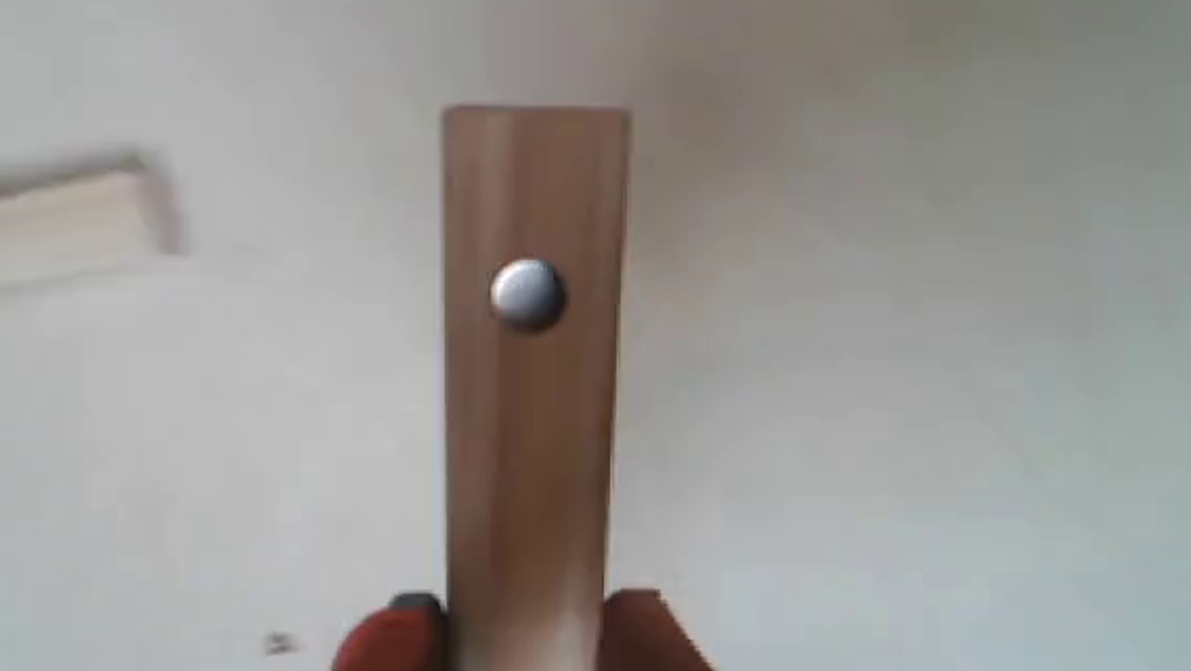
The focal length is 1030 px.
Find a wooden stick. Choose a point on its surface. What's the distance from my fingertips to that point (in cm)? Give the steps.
Where the fingertips would meet: pixel (530, 666), depth ≈ 12.0 cm
Wooden stick: pixel (535, 177), depth ≈ 9.3 cm
Forward = object depth − fingertip depth = 9.3 − 12.0 = -2.7 cm
Right of the fingertips ≈ 0.0 cm
Down from the fingertips ≈ -5.1 cm
Total distance = √(forward² + right² + down²) = √((-2.7)² + 0.0² + (-5.1)²) = 5.8 cm
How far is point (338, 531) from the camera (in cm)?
21.6
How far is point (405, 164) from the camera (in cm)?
19.8
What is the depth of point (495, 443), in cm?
10.1
